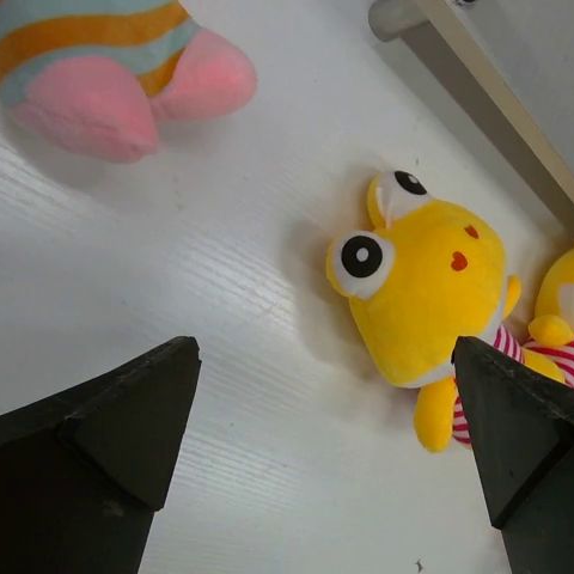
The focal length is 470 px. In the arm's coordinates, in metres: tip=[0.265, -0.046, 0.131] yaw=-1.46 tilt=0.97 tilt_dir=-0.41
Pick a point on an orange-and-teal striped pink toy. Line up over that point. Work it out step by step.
Orange-and-teal striped pink toy: at (86, 72)
Where the gripper would land: (197, 307)
Offset right in the picture ≈ -0.058 m
Offset up in the picture ≈ 0.087 m
Picture right, in the arm's axes = (cos(yaw), sin(yaw)) = (cos(-1.46), sin(-1.46)) = (0.111, -0.994)
Picture up, in the arm's axes = (-sin(yaw), cos(yaw)) = (0.994, 0.111)
Move = offset right × picture right + offset up × picture up = -0.058 × (0.111, -0.994) + 0.087 × (0.994, 0.111) = (0.080, 0.067) m
Goal = tip + move = (0.265, -0.046) + (0.080, 0.067) = (0.345, 0.021) m
Distance to move = √(0.080² + 0.067²) = 0.104 m
Lined up already (within 0.02 m)? 0.104 ≥ 0.02, so no
